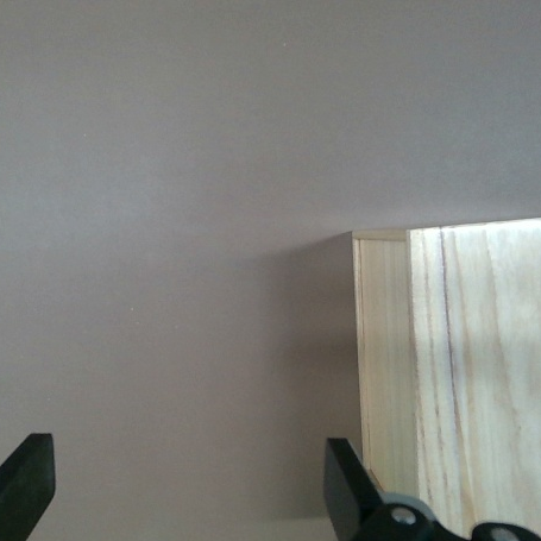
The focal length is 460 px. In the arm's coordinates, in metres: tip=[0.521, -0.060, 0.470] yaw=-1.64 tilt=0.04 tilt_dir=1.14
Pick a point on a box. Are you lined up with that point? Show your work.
Box: pixel (478, 379)
Where the gripper would land: (226, 310)
Error right in the image ≈ 0.240 m
Error up in the image ≈ -0.046 m
Image right, in the arm's axes = (cos(yaw), sin(yaw)) = (cos(-1.64), sin(-1.64)) = (-0.069, -0.998)
Image up, in the arm's axes = (-sin(yaw), cos(yaw)) = (0.998, -0.069)
Move = error right * image right + error up * image up = 0.240 * (-0.069, -0.998) + (-0.046) * (0.998, -0.069) = (-0.062, -0.236) m
New position = tip + move = (0.521, -0.060) + (-0.062, -0.236) = (0.459, -0.296) m
Distance to move = sqrt((-0.062)^2 + (-0.236)^2) = 0.244 m
Lined up (within 0.02 m)? 0.244 >= 0.02, so no
